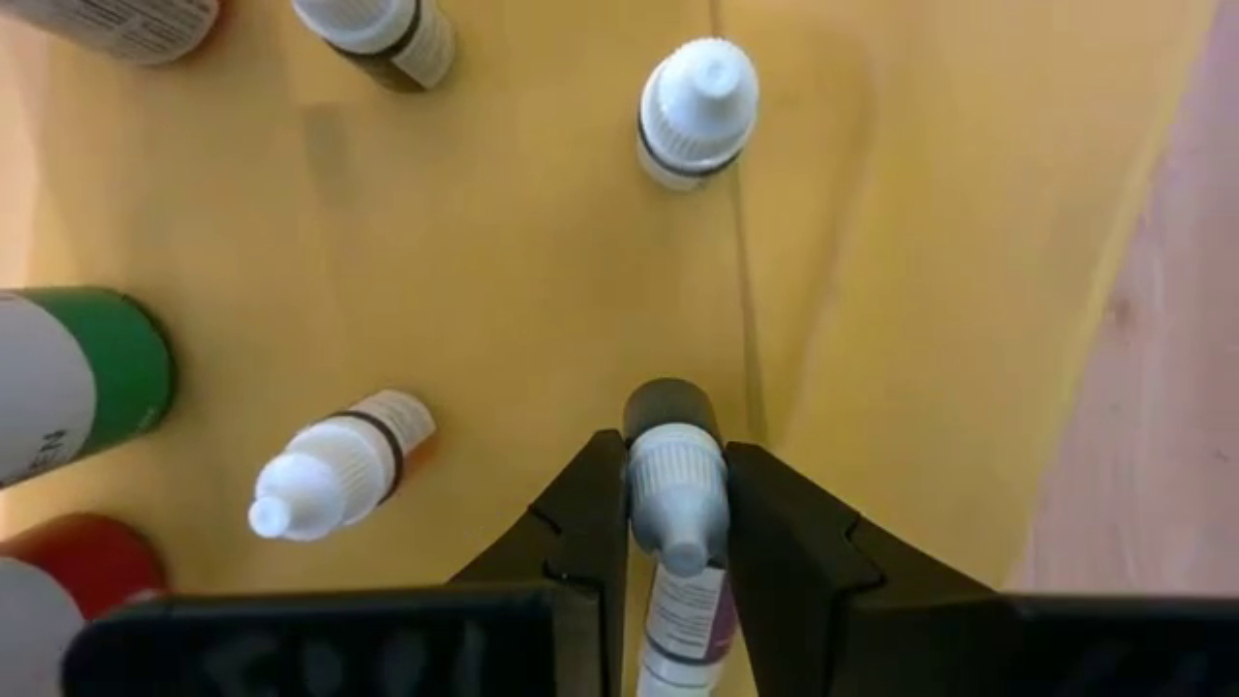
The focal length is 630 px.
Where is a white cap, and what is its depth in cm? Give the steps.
Pixel: (678, 471)
Edge pixels: (676, 424), (682, 575)
Size in pixels = sqrt((682 - 676)^2 + (575 - 424)^2) = 151 px
True size: about 2.3 cm
Depth = focal length * true size / size in pixels = 630 * 2.3 / 151 = 9.6 cm
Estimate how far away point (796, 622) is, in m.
0.07
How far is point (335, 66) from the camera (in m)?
0.12
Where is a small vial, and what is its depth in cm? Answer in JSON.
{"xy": [699, 97], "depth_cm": 8.4}
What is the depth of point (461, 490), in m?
0.14
